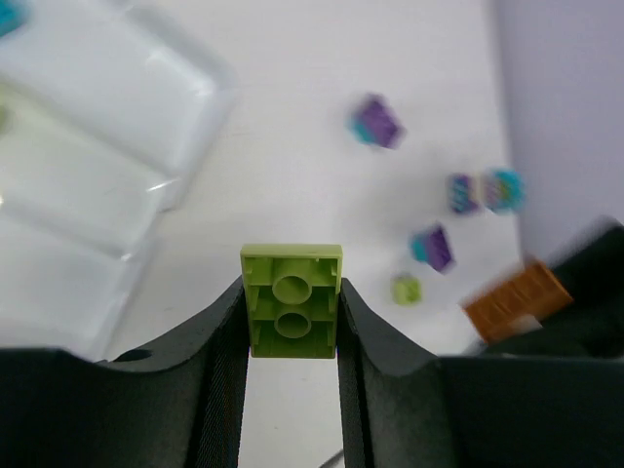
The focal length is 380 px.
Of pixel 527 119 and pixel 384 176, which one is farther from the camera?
pixel 527 119

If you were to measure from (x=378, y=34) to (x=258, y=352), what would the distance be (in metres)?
0.441

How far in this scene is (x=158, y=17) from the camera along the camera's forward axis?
308 mm

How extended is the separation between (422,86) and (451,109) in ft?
0.229

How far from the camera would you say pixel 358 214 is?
45.0 centimetres

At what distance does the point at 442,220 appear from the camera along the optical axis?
1.794 feet

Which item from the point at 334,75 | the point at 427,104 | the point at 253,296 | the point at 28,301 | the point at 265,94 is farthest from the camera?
the point at 427,104

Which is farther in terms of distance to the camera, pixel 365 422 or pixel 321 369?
pixel 321 369

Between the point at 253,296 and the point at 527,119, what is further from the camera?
the point at 527,119

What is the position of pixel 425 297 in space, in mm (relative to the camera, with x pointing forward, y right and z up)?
(531, 160, -86)

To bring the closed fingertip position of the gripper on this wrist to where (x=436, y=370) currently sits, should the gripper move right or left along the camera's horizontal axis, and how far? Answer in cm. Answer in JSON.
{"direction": "right", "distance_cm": 1.8}

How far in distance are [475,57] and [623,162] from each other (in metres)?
0.310

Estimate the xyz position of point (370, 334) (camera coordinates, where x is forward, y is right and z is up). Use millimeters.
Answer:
(88, 14, -23)

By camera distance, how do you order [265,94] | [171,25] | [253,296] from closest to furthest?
[253,296] < [171,25] < [265,94]

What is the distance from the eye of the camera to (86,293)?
28.6cm

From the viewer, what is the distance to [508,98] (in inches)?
25.17

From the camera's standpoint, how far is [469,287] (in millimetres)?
594

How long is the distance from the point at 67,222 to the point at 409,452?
0.983 feet

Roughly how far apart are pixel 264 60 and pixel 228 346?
0.338m

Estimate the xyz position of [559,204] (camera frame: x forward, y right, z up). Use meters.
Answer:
(0.715, 0.470, 0.061)

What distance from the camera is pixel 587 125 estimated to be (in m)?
0.651

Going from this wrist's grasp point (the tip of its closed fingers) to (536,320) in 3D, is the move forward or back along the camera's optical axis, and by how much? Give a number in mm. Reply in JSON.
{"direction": "forward", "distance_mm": 119}

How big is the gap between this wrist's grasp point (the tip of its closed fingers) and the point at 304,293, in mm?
25

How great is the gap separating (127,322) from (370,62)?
38.1cm

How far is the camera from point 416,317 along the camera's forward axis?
52.2cm

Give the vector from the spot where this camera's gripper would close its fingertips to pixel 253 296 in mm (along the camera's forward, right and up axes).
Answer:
(-23, -13, -2)

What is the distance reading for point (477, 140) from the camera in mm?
591
